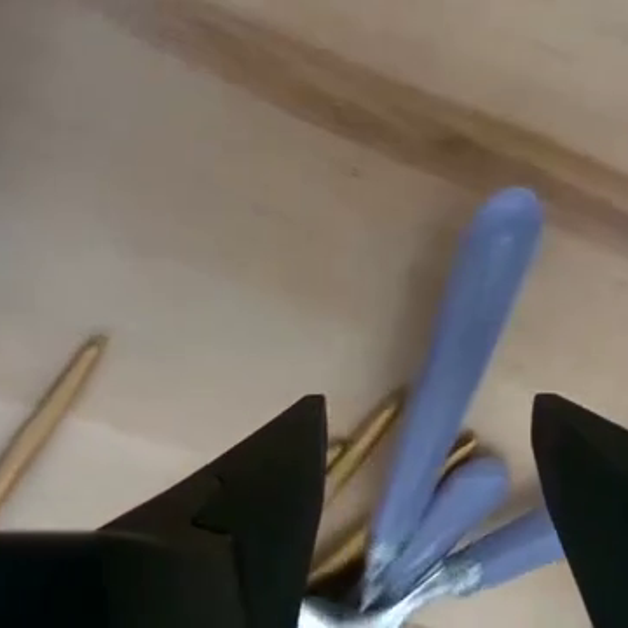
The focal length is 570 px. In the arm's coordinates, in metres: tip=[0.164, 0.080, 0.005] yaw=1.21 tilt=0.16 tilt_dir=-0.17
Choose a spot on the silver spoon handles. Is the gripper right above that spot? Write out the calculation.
Silver spoon handles: pixel (424, 471)
Spot straight below the gripper: (432, 373)
Error right in the picture ≈ -0.001 m
Error up in the picture ≈ -0.026 m
Picture right, in the arm's axes = (cos(yaw), sin(yaw)) = (cos(1.21), sin(1.21)) = (0.353, 0.936)
Picture up, in the arm's axes = (-sin(yaw), cos(yaw)) = (-0.936, 0.353)
Move = error right × picture right + error up × picture up = -0.001 × (0.353, 0.936) + (-0.026) × (-0.936, 0.353) = (0.024, -0.010) m
Goal = tip + move = (0.164, 0.080) + (0.024, -0.010) = (0.188, 0.070) m
Length of the move = √(0.024² + (-0.010)²) = 0.026 m
Lined up (within 0.02 m)? 0.026 ≥ 0.02, so no
